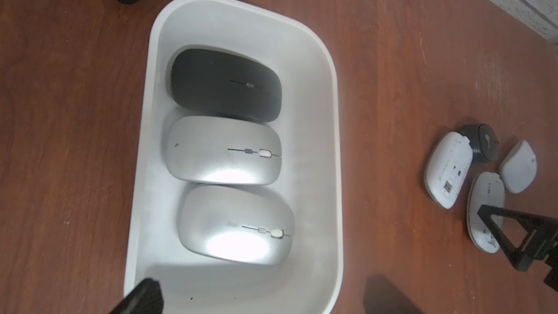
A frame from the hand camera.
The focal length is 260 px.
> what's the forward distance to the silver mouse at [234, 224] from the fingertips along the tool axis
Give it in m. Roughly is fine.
0.10 m.
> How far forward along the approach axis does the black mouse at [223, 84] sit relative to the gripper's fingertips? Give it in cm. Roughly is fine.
17 cm.
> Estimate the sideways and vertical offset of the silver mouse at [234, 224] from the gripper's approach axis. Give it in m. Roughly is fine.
0.03 m left and 0.07 m down.
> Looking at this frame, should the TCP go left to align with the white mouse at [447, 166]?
No.
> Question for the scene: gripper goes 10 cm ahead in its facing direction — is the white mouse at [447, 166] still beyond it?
Yes.
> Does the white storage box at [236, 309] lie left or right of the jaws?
Left.
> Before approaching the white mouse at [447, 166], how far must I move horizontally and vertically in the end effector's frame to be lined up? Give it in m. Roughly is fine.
0.25 m right and 0.11 m down.
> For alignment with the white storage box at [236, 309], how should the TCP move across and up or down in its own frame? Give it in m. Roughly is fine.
0.02 m left and 0.13 m down.
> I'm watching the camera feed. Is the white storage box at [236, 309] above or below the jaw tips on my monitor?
Below.
